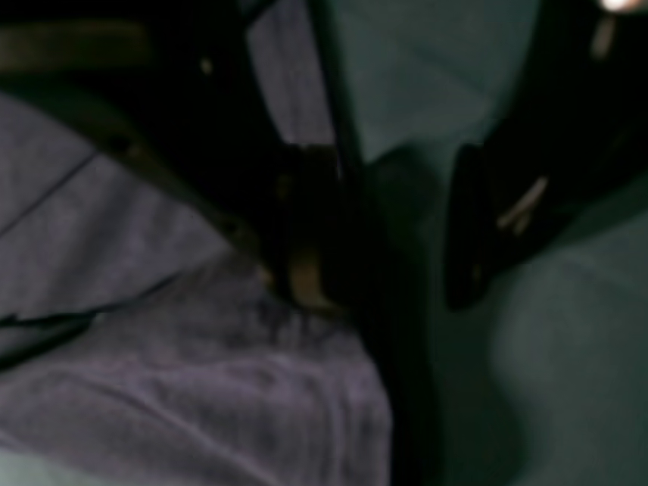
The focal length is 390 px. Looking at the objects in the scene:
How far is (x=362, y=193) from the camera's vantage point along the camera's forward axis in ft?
0.48

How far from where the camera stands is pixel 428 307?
0.13 m

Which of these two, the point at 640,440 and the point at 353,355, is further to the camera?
the point at 353,355

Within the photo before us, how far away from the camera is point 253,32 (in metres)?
0.17

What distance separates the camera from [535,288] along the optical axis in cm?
11.1

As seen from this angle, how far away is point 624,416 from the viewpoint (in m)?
0.10

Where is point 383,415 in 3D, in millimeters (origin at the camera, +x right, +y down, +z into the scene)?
(20, 60, 133)

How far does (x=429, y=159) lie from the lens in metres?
0.13

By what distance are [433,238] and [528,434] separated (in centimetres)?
6.6

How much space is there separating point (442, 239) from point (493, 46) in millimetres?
62

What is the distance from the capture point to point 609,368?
0.10m

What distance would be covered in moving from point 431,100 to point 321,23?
56 millimetres

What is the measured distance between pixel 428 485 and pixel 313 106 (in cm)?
14.3

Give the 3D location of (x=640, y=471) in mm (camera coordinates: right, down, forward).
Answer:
(84, 61, 97)

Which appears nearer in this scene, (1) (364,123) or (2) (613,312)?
(2) (613,312)

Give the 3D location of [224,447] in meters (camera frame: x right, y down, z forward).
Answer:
(-0.040, 0.084, 0.174)

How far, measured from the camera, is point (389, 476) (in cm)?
13.3

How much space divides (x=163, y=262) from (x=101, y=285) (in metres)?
0.05

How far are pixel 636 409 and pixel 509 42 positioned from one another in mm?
110

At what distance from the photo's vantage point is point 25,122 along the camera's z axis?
0.880 feet

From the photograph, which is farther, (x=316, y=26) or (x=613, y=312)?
(x=316, y=26)
